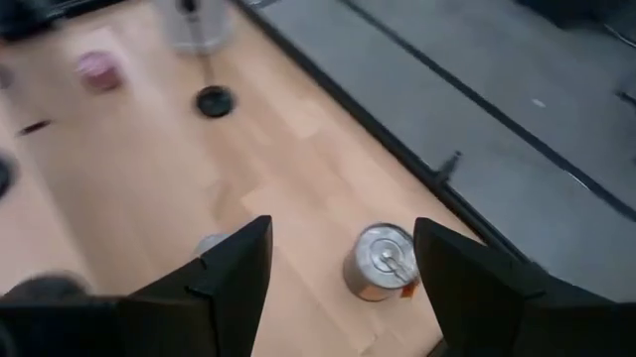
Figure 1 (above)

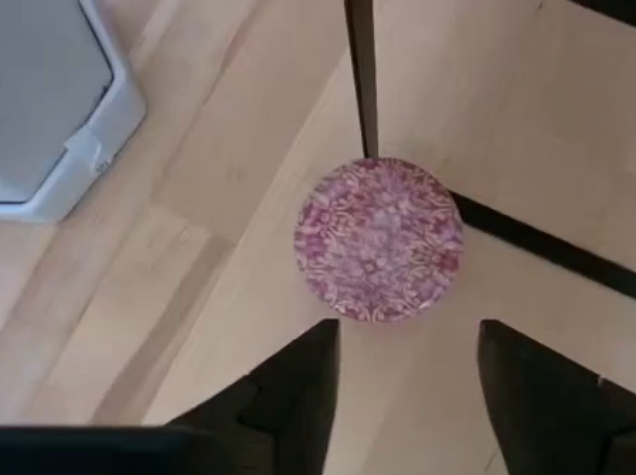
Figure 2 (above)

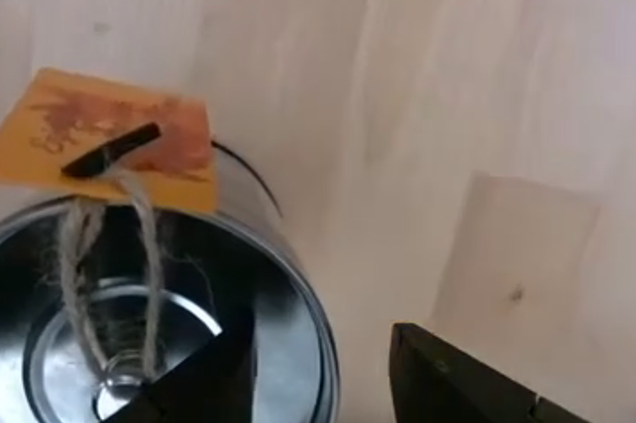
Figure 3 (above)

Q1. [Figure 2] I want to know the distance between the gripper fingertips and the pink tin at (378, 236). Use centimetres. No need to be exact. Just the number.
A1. 7

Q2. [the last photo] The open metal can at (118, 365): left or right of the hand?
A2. left

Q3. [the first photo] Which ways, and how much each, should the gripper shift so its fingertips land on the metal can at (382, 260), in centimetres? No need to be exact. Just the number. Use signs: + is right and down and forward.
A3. (6, 16, 21)

